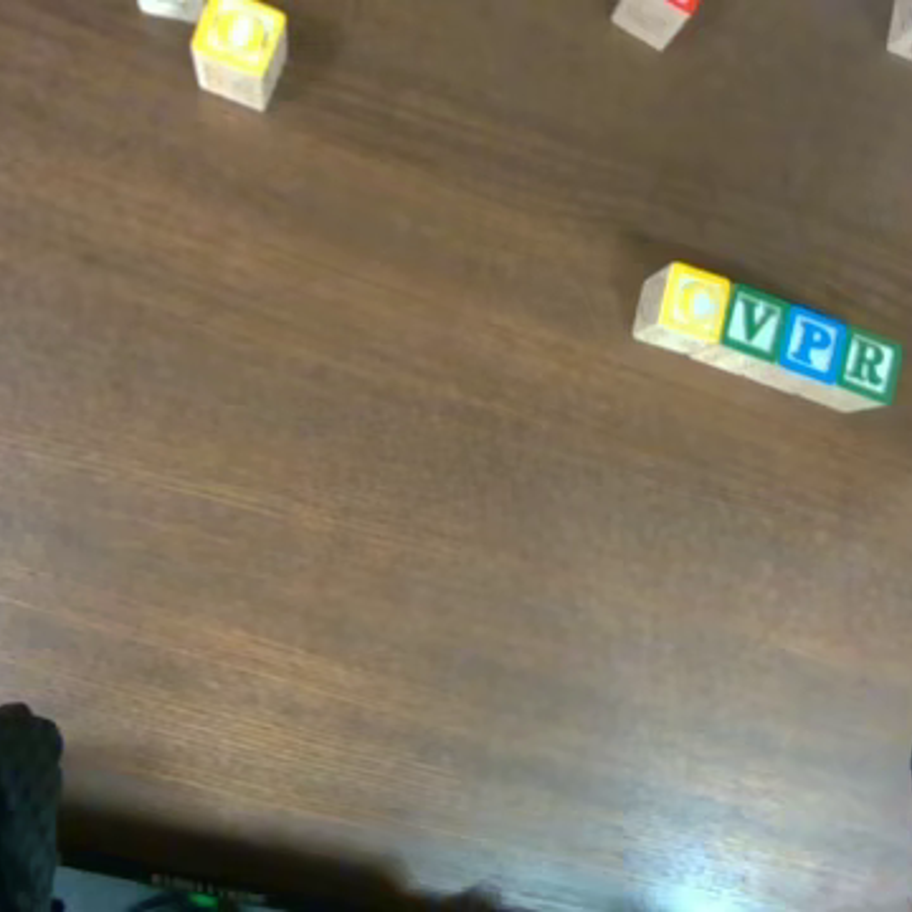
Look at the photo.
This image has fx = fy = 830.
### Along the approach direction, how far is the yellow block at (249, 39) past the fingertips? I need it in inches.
11.8 inches

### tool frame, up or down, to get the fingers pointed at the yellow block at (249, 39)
up

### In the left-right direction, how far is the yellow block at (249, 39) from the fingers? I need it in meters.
0.086 meters left

